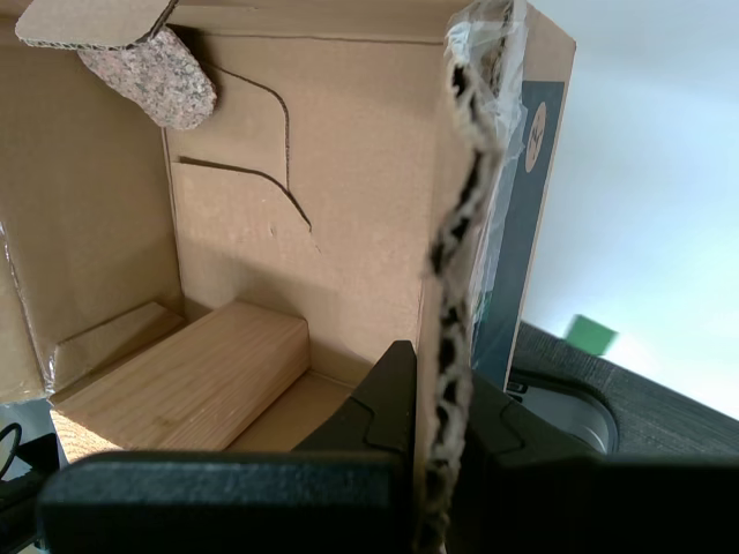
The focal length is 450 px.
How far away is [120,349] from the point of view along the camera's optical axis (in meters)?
0.284

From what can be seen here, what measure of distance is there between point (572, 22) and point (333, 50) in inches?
4.11

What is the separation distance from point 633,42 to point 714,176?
58mm

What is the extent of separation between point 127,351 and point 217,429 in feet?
0.329

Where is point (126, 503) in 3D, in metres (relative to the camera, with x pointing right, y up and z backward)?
(-0.020, -0.018, -0.035)

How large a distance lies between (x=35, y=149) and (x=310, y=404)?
19.8 centimetres

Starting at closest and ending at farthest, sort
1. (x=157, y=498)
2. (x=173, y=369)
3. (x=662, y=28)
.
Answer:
(x=157, y=498), (x=662, y=28), (x=173, y=369)

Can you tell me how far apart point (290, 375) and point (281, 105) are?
0.159 metres

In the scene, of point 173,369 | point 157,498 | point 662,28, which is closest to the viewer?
point 157,498

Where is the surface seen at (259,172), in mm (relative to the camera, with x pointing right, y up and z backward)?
(-68, 62, -253)

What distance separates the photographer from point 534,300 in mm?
216

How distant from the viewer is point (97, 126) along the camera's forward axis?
0.240m

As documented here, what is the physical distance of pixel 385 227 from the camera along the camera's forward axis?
0.752 feet

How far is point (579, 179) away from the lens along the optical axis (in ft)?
0.613

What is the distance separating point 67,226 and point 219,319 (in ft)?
0.327

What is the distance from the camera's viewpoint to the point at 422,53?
19.2cm

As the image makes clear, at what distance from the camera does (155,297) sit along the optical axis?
30.2cm

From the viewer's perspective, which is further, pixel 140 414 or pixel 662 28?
pixel 140 414

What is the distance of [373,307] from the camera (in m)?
0.251

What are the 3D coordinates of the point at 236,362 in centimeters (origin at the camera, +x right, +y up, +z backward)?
(-8.3, -4.8, -25.7)

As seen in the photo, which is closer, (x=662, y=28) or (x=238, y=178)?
(x=662, y=28)

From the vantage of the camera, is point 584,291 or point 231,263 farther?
point 231,263

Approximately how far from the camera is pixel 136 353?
0.297 metres
